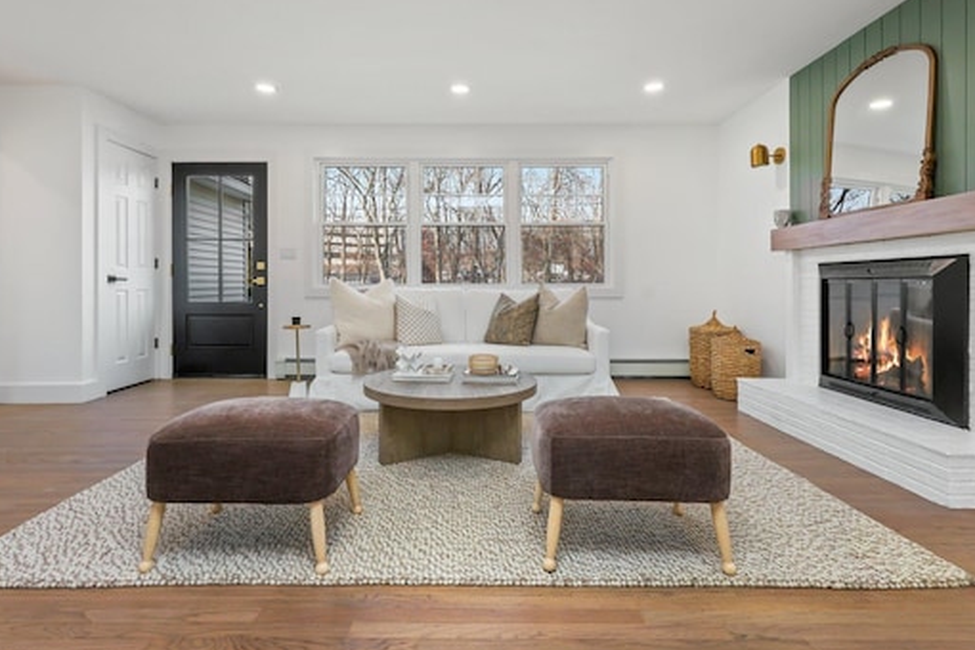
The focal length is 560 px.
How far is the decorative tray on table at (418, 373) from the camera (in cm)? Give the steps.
Edges: (390, 373), (454, 373)
True size ≈ 34.1 cm
Apparent size = 454 - 390 = 64 px
Distance = focal length × true size / apparent size = 560 × 34.1 / 64 = 298.4 cm
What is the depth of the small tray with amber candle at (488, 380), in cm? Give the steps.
Edges: (461, 376), (519, 375)
True size ≈ 30.7 cm
Apparent size = √((519 - 461)² + (376 - 375)²) = 58 px
Distance = focal length × true size / apparent size = 560 × 30.7 / 58 = 296.4 cm
